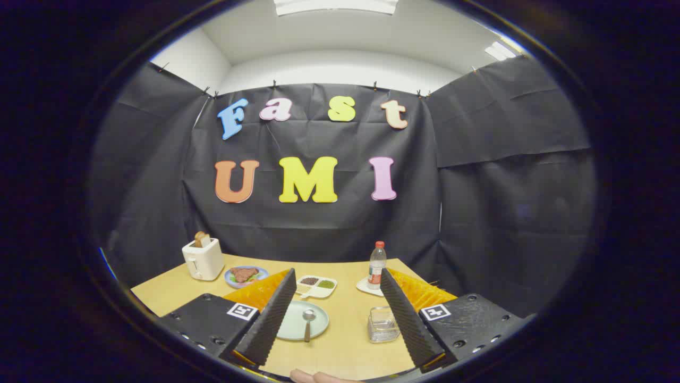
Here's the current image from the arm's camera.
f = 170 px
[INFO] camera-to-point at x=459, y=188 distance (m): 0.88
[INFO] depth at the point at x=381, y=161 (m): 1.08
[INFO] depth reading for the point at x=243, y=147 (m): 0.91
